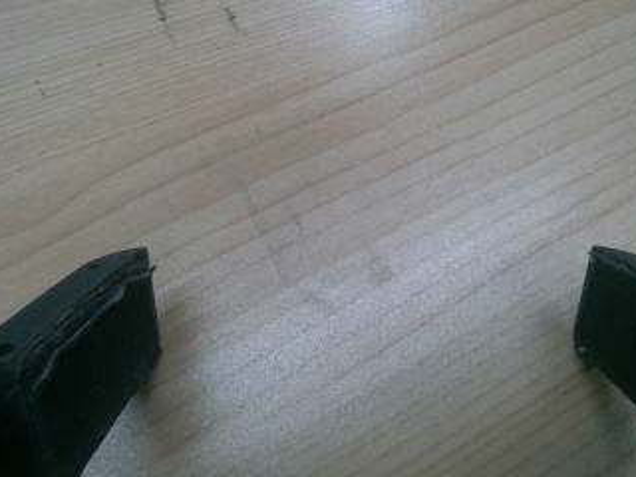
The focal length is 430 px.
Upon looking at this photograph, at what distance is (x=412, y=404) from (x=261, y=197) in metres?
0.062

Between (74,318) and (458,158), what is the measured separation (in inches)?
3.88

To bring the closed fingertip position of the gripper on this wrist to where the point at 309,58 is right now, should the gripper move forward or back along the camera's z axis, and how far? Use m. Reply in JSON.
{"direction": "forward", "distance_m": 0.022}

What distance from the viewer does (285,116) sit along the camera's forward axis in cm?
12.6

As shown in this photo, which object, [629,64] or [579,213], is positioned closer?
[579,213]

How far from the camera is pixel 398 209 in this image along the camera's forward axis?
111 millimetres

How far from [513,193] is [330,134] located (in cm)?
5.2

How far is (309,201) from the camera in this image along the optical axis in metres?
0.113

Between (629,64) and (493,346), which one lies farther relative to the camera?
(629,64)

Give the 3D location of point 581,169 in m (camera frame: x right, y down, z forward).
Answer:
(0.072, -0.019, 0.116)

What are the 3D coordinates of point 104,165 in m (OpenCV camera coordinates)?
(-0.059, -0.020, 0.119)

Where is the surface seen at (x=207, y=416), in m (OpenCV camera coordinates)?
(-0.023, 0.037, 0.091)

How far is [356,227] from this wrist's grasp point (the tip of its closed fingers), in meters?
0.011

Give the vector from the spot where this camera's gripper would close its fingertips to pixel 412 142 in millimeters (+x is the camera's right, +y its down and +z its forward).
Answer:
(16, -35, 8)

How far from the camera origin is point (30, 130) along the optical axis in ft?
0.409

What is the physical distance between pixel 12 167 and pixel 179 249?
0.184 feet

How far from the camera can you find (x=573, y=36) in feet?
0.455

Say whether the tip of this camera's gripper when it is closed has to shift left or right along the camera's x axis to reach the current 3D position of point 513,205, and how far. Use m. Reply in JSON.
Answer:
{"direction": "right", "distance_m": 0.041}

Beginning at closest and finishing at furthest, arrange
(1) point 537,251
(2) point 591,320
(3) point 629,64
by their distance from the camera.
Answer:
(2) point 591,320
(1) point 537,251
(3) point 629,64

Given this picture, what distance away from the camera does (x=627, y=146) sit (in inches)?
4.70

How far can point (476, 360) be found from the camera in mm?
95

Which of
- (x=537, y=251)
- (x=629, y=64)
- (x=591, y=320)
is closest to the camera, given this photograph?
(x=591, y=320)

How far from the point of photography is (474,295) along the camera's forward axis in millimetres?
101

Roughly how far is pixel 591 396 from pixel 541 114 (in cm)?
7.8

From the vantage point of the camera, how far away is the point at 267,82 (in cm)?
13.1

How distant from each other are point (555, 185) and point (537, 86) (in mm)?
36

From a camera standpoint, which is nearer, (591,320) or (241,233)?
(591,320)
